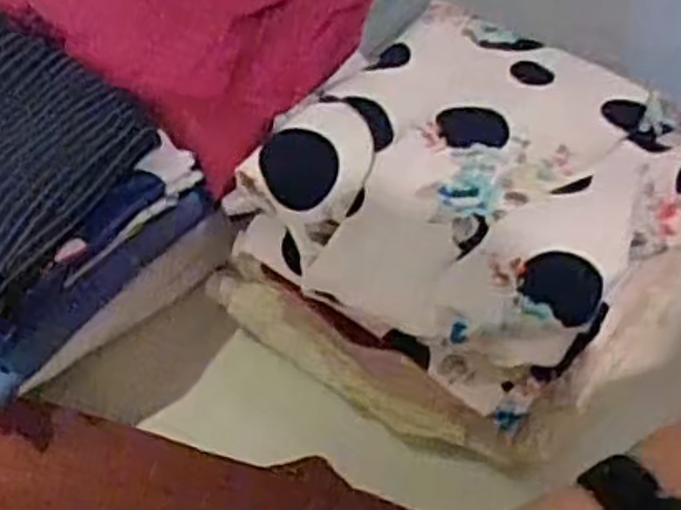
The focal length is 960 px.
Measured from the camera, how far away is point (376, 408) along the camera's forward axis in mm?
586

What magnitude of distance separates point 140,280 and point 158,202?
5.6 centimetres

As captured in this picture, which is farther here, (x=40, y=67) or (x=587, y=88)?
(x=587, y=88)

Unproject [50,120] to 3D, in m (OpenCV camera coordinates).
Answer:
(-0.169, -0.079, 0.547)

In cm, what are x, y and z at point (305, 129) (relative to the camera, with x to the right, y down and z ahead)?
(-2.1, -7.4, 56.7)

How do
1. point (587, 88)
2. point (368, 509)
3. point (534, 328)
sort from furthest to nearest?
point (587, 88), point (368, 509), point (534, 328)

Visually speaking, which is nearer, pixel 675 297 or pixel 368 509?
pixel 368 509

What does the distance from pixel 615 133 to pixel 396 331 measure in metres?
0.195

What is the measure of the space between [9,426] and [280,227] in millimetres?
210

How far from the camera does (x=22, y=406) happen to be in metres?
0.584

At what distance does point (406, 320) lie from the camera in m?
0.501

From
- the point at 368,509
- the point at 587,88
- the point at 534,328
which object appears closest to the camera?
the point at 534,328

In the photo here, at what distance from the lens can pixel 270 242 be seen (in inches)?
21.66

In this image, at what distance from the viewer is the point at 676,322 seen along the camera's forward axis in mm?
655

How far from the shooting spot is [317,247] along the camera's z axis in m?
0.543

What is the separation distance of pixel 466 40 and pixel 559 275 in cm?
20.1

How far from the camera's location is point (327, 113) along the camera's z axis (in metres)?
0.570

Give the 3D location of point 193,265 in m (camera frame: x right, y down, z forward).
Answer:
(-0.097, 0.007, 0.626)

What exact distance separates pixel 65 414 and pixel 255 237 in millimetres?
160

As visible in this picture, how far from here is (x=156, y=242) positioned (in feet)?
1.992

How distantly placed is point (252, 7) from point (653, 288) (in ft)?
1.027

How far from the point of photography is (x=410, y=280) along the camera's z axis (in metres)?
0.502
